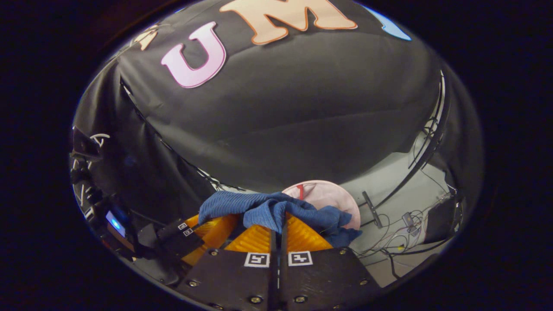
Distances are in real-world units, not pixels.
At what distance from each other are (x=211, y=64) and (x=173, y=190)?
2.482 feet

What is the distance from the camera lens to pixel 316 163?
0.64 metres

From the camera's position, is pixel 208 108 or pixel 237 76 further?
pixel 208 108

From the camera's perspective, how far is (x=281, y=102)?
1.388 ft

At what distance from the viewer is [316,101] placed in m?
0.40

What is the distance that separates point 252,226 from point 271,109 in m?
0.42

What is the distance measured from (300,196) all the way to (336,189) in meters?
0.15

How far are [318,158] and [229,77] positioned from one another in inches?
20.80

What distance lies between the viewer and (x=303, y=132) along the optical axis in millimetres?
503

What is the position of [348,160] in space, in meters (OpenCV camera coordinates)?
(0.352, 0.008, 0.619)

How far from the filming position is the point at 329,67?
0.30 m

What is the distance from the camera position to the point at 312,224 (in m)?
0.15

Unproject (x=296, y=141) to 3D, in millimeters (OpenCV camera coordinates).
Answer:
(76, -76, 543)

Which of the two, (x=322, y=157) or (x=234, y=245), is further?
(x=322, y=157)

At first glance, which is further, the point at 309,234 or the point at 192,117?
the point at 192,117

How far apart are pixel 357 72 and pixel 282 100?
27.5 cm

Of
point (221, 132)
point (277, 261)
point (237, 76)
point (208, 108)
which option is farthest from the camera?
point (221, 132)

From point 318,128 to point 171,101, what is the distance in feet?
2.11

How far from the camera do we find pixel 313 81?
34.9 centimetres

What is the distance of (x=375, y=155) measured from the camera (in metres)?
0.60

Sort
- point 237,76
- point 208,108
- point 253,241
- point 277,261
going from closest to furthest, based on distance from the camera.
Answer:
point 277,261 < point 253,241 < point 237,76 < point 208,108

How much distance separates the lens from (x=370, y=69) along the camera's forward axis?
0.854 feet

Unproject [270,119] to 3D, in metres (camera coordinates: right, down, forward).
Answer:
(-0.027, -0.161, 0.476)
